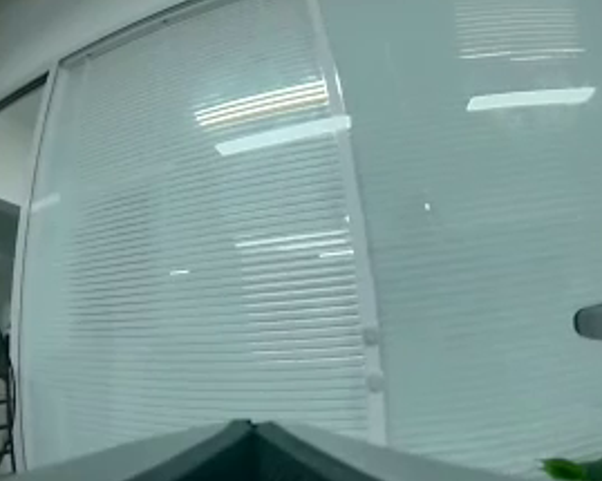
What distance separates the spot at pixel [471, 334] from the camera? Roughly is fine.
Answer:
About 66 cm.
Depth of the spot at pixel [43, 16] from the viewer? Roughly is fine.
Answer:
About 129 cm.
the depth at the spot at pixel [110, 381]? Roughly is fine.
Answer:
About 78 cm.
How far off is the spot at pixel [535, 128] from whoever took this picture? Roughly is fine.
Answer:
About 74 cm.
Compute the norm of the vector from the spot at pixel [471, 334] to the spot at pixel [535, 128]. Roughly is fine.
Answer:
About 52 cm.
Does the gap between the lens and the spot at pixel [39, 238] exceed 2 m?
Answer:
No.
